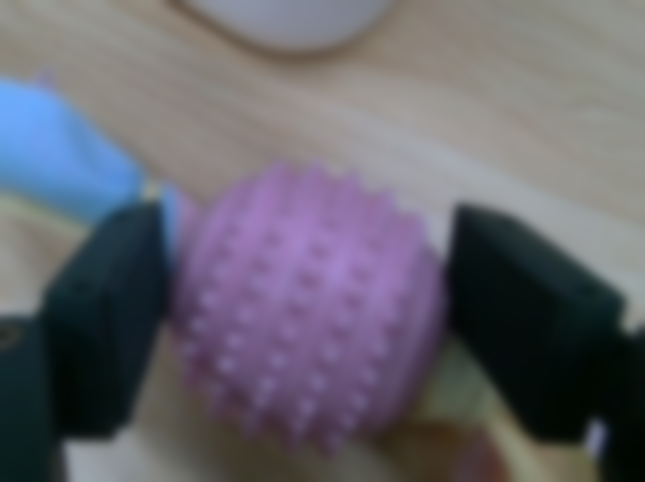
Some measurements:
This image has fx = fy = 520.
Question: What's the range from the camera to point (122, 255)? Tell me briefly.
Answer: About 0.076 meters.

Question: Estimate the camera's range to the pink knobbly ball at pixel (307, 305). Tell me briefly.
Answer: Roughly 0.084 meters.

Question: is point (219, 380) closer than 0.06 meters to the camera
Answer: Nope.

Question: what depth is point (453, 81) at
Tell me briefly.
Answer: 0.171 meters from the camera.

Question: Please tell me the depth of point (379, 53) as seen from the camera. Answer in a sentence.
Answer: It's roughly 0.169 meters from the lens.

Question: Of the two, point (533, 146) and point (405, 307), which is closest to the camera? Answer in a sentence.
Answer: Point (405, 307) is nearer the lens.

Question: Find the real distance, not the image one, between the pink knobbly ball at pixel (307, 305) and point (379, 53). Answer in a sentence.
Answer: My estimate is 0.112 meters.

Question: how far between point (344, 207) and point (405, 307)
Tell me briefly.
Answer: Somewhere around 0.020 meters.

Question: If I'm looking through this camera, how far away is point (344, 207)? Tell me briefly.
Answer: 0.093 meters.

